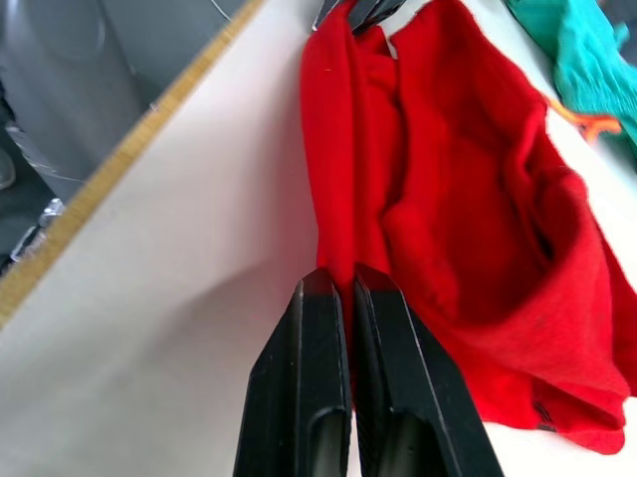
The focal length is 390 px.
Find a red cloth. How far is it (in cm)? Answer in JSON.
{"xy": [443, 186], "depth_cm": 17.2}
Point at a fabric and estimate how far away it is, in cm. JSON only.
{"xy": [595, 81], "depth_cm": 35.6}
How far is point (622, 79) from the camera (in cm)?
35.7
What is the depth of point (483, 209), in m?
0.17
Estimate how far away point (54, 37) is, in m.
0.25
